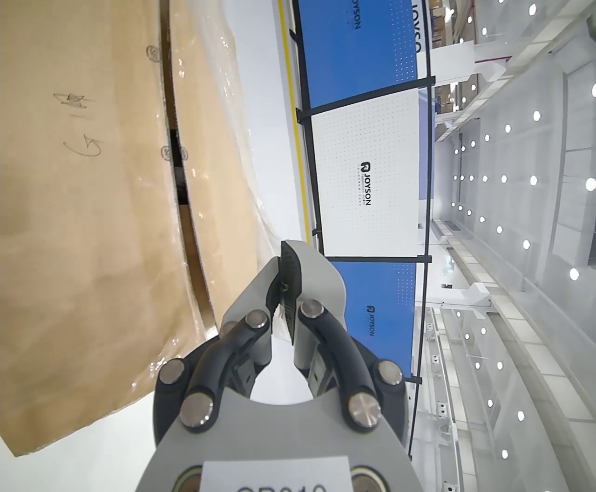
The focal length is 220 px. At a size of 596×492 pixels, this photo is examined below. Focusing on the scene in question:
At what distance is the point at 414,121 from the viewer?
146.0 centimetres

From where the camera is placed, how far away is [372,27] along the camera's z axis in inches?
55.13

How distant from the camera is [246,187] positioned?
0.270 metres

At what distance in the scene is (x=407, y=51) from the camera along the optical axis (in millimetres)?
1362

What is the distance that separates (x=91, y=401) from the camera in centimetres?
12.6

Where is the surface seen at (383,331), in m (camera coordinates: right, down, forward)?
(1.035, 0.995, 2.491)

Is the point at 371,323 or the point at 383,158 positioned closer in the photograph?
the point at 383,158

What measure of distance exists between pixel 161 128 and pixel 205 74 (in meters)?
0.087

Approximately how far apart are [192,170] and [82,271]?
0.106m

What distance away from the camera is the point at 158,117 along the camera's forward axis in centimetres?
16.0

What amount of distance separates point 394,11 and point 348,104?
2.058ft

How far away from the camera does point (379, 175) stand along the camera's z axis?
1714mm

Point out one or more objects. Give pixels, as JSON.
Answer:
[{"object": "slit", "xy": [178, 153]}]

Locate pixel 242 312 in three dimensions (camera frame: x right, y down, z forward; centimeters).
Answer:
(-1.9, 2.8, 8.9)

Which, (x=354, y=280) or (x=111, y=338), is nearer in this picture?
(x=111, y=338)

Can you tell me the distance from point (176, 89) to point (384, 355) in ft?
9.881

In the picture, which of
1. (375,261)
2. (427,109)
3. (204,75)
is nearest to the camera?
(204,75)

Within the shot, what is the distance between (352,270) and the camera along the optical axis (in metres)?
2.469
